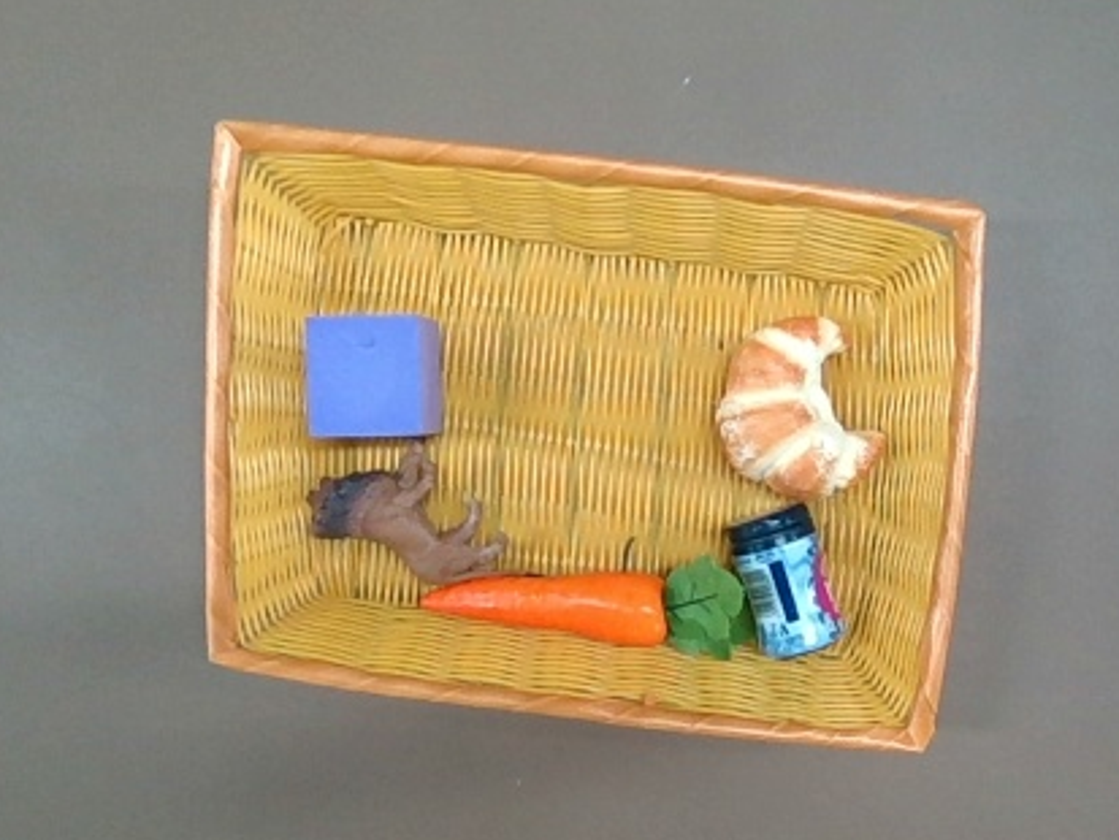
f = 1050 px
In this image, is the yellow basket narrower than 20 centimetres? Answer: No.
